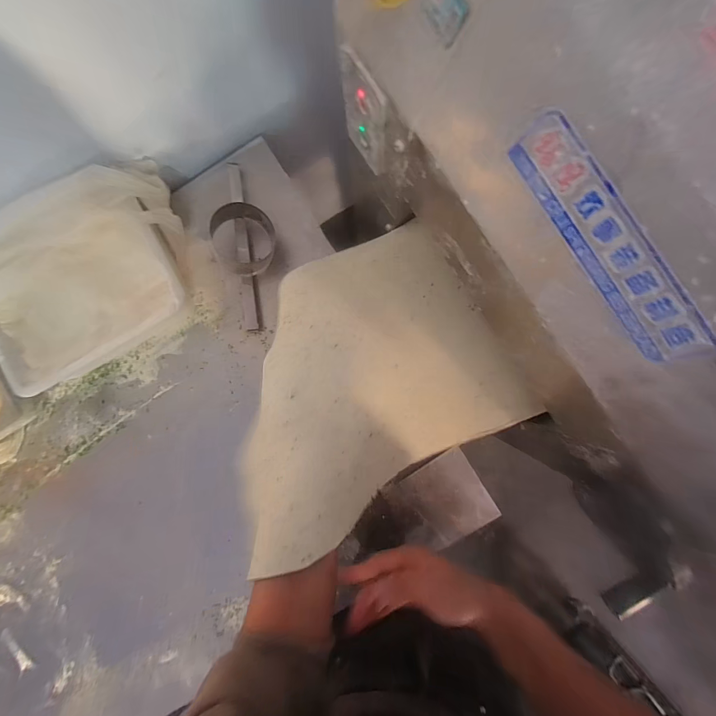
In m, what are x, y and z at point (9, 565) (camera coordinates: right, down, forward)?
(-0.645, 0.385, 0.620)

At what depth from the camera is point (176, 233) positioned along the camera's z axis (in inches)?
22.82

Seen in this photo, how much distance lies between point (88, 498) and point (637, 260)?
0.87 m

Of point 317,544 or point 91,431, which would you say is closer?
point 317,544

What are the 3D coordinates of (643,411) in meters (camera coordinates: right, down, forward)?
(0.225, 0.042, 0.264)

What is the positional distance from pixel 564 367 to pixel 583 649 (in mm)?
1359

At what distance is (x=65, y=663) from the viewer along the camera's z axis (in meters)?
0.62

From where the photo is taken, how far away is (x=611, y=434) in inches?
11.83

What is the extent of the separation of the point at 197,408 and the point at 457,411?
459mm

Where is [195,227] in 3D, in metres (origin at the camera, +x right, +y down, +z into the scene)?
(-0.280, -0.225, 0.578)

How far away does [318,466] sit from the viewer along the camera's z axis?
380 mm

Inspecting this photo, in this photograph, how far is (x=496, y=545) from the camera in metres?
1.36

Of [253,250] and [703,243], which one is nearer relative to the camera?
[703,243]

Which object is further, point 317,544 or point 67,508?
point 67,508

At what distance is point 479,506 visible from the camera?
1.886 feet

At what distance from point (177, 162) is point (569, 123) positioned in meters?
0.57

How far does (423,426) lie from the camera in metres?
0.46

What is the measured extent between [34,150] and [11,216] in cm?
52.9

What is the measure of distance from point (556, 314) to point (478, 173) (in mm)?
134

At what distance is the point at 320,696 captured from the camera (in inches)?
12.80

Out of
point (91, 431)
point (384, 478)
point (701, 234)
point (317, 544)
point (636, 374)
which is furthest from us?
point (91, 431)

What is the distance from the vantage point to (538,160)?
0.24 metres

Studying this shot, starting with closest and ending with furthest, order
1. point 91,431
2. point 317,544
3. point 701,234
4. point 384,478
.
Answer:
point 701,234 → point 317,544 → point 384,478 → point 91,431
